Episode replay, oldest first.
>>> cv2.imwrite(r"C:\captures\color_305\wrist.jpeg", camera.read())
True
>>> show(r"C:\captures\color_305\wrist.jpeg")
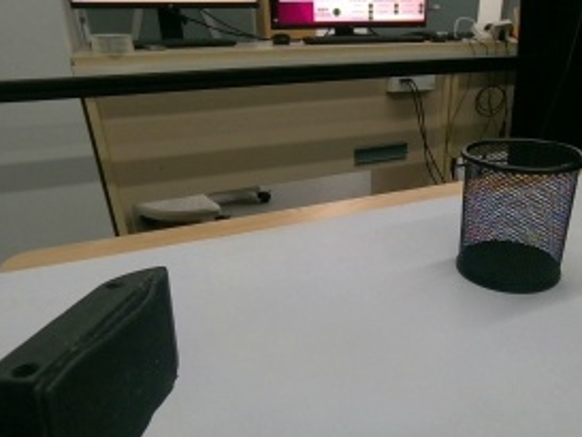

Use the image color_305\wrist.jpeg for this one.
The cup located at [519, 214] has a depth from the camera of 0.326 metres.
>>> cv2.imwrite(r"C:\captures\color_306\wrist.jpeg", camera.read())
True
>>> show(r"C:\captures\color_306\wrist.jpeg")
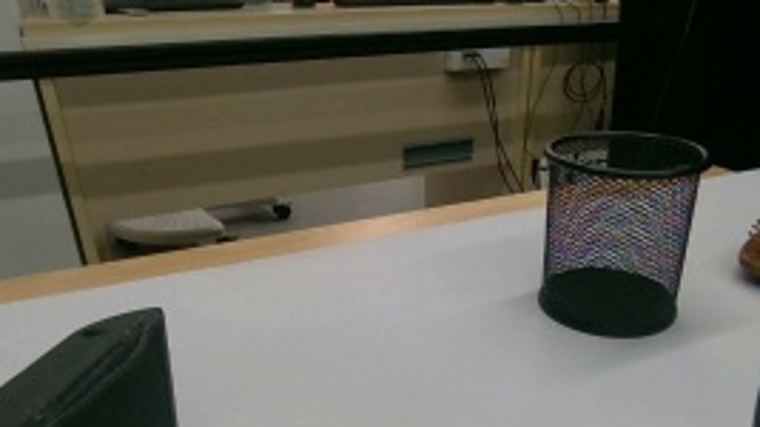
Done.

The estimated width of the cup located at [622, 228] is 0.076 metres.
